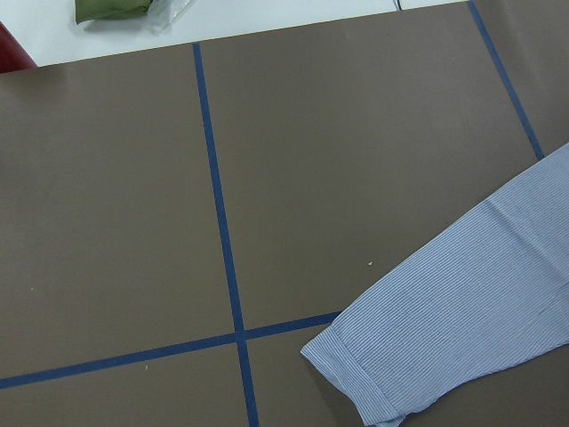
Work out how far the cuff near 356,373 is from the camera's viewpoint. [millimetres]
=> I'd estimate 424 millimeters.
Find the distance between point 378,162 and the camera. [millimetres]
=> Estimated at 509 millimeters.
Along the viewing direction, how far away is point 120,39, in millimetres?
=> It's roughly 692 millimeters from the lens.
